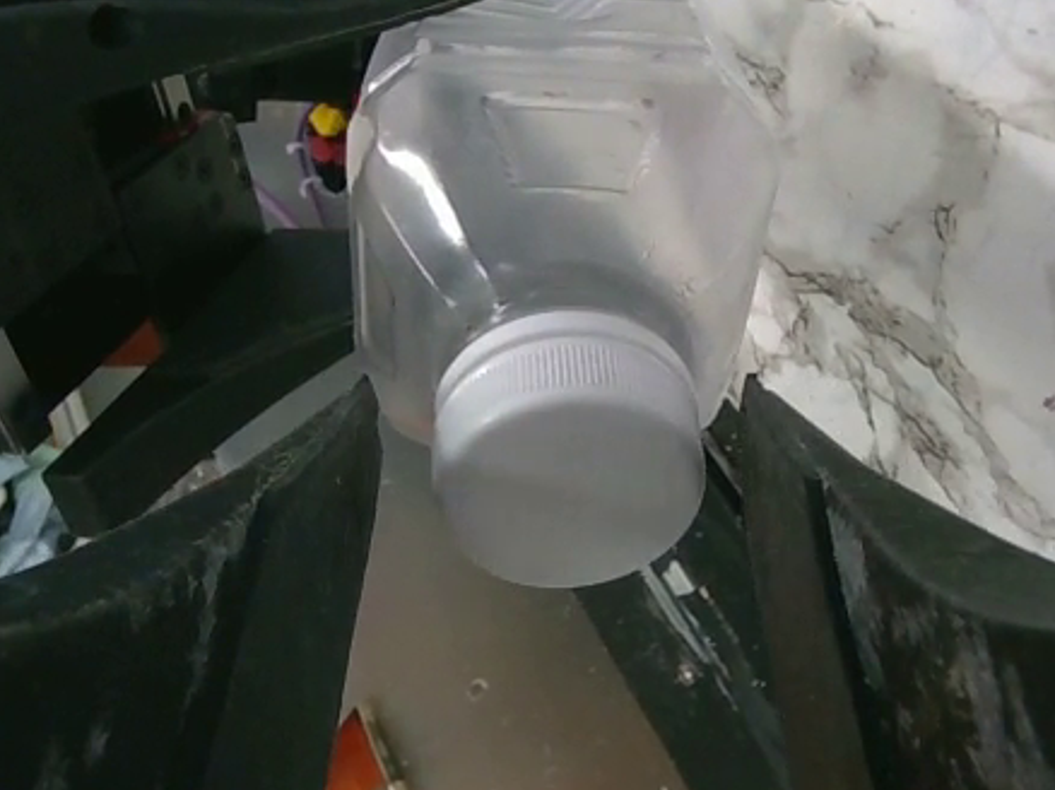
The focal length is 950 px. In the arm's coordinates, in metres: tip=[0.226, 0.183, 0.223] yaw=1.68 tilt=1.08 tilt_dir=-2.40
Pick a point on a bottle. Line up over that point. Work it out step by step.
Bottle: at (562, 167)
Spot straight below the gripper: (685, 382)
Error right in the image ≈ -0.007 m
Error up in the image ≈ 0.038 m
Image right, in the arm's axes = (cos(yaw), sin(yaw)) = (cos(1.68), sin(1.68)) = (-0.109, 0.994)
Image up, in the arm's axes = (-sin(yaw), cos(yaw)) = (-0.994, -0.109)
Move = error right * image right + error up * image up = -0.007 * (-0.109, 0.994) + 0.038 * (-0.994, -0.109) = (-0.037, -0.011) m
Target = tip + move = (0.226, 0.183) + (-0.037, -0.011) = (0.189, 0.172) m
Length of the move = sqrt((-0.037)^2 + (-0.011)^2) = 0.039 m
Lined up already (within 0.02 m)? 0.039 >= 0.02, so no
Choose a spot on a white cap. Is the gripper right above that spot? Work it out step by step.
White cap: at (569, 463)
Spot straight below the gripper: (685, 382)
Error right in the image ≈ 0.018 m (as if seen from straight overhead; perspective puts the point's pixel left of the landing spot)
Error up in the image ≈ -0.003 m
Image right, in the arm's axes = (cos(yaw), sin(yaw)) = (cos(1.68), sin(1.68)) = (-0.109, 0.994)
Image up, in the arm's axes = (-sin(yaw), cos(yaw)) = (-0.994, -0.109)
Move = error right * image right + error up * image up = 0.018 * (-0.109, 0.994) + (-0.003) * (-0.994, -0.109) = (0.001, 0.018) m
Target = tip + move = (0.226, 0.183) + (0.001, 0.018) = (0.227, 0.201) m
Length of the move = sqrt(0.001^2 + 0.018^2) = 0.018 m
Lined up (within 0.02 m)? 0.018 < 0.02, so yes
